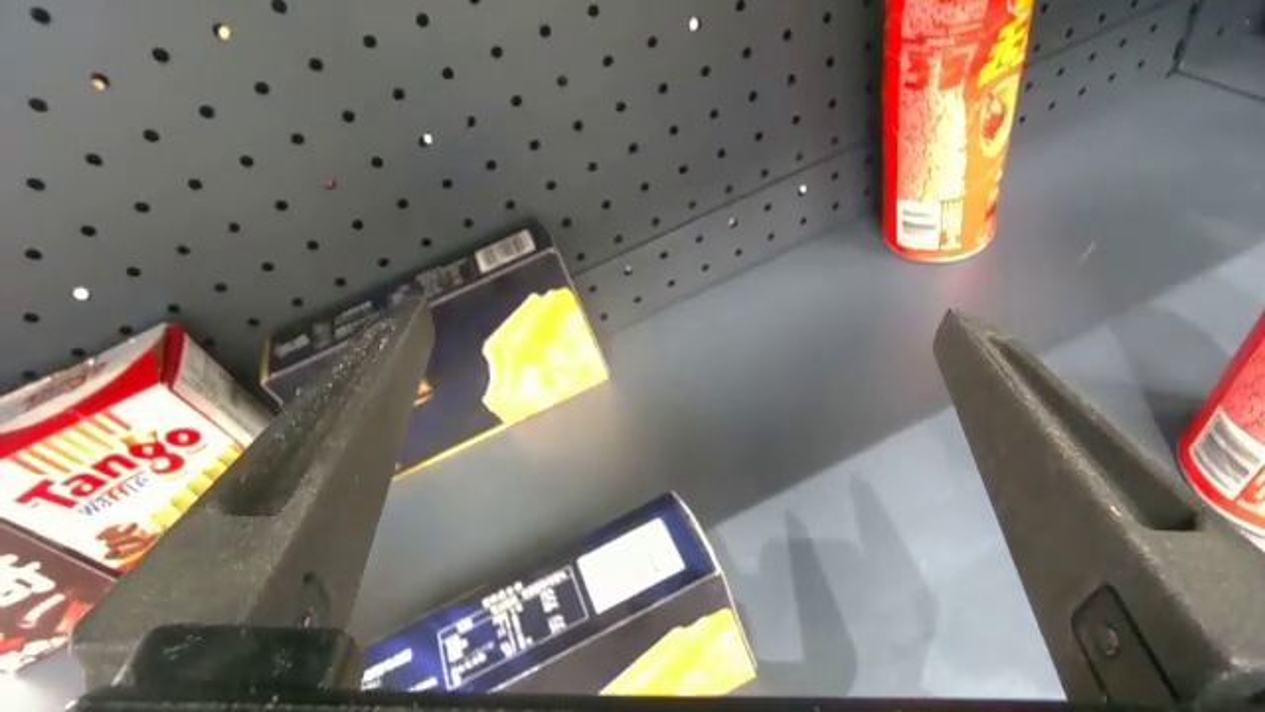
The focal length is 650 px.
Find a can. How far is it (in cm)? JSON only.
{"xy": [955, 42], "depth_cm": 31.0}
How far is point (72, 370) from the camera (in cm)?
31.1
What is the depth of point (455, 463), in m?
0.397
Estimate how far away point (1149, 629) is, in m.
0.072
